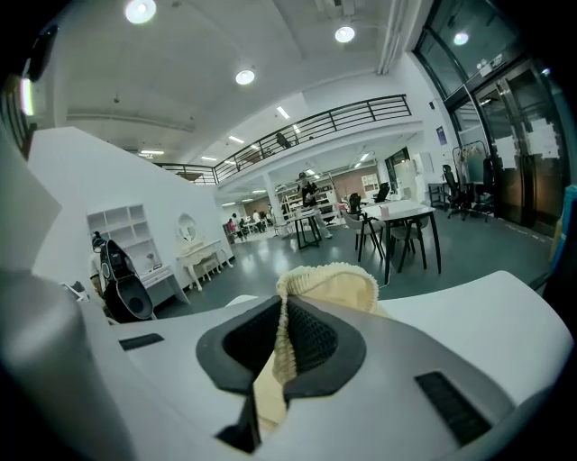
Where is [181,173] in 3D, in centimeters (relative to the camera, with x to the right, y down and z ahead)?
(-401.0, -211.7, 428.3)

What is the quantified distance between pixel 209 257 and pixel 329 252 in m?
2.691

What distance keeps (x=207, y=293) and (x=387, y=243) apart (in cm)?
280.9

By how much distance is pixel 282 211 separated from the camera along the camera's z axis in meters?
5.039

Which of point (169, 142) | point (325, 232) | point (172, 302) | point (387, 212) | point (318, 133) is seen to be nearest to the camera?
point (387, 212)

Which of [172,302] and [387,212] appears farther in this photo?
[172,302]

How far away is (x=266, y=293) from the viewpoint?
183.6 cm

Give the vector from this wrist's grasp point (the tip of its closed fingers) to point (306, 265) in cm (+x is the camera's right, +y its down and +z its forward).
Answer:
(37.3, 59.7, 223.0)

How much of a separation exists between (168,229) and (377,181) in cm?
741.8

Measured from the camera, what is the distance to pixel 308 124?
12.853ft

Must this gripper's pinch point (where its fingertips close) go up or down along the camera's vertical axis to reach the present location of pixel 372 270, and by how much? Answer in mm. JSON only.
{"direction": "down", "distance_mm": 514}

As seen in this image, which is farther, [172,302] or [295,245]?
[295,245]

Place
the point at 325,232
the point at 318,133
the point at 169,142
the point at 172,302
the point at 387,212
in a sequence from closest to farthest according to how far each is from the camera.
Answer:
the point at 387,212, the point at 172,302, the point at 325,232, the point at 318,133, the point at 169,142

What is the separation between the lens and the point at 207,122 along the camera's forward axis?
4427mm

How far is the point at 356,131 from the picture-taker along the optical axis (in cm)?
326.9

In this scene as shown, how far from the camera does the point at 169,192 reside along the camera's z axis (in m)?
2.375

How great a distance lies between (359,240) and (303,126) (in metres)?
4.152

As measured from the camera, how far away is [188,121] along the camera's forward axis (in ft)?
13.555

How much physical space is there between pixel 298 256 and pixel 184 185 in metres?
3.155

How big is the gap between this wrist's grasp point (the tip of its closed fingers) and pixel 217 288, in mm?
2721

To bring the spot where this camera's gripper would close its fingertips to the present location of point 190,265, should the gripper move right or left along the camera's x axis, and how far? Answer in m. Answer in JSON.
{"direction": "left", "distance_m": 1.817}

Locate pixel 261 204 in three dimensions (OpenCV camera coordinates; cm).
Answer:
(-117.8, -110.2, 627.1)

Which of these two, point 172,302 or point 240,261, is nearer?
point 172,302

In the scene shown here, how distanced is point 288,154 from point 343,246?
3.373 meters

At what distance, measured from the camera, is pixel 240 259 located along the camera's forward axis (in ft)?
11.915

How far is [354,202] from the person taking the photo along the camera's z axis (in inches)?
177.12

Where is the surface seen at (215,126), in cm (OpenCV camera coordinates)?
(-311.3, -447.1, 475.8)
